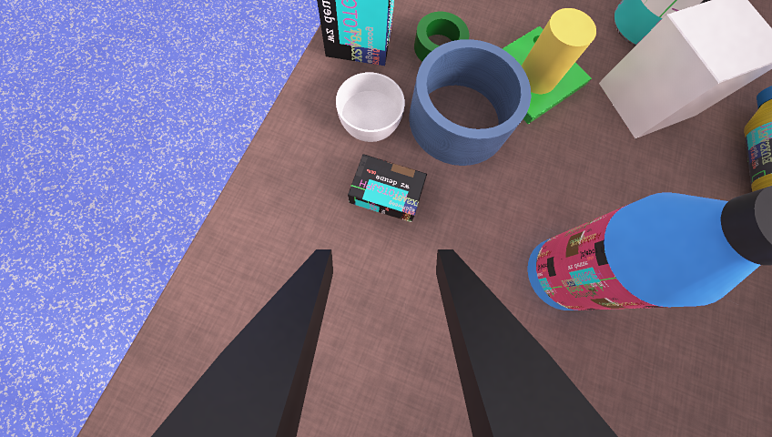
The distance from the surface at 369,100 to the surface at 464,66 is 9.0 centimetres.
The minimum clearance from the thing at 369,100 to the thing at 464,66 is 0.7 centimetres.
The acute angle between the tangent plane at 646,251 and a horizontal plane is 62 deg.
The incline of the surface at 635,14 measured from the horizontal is 90 deg.
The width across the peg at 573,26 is 3.7 centimetres.
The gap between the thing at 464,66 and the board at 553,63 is 0.6 centimetres.
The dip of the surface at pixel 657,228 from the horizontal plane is 62 deg.
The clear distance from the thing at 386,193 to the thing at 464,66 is 2.7 centimetres.
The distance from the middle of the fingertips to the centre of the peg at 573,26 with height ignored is 24.9 centimetres.
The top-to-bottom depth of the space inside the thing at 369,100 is 2.0 centimetres.
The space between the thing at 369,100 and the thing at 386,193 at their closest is 1.9 centimetres.
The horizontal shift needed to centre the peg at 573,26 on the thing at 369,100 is 16.3 centimetres.
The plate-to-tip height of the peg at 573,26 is 5.9 centimetres.
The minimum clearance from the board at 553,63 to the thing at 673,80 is 1.3 centimetres.
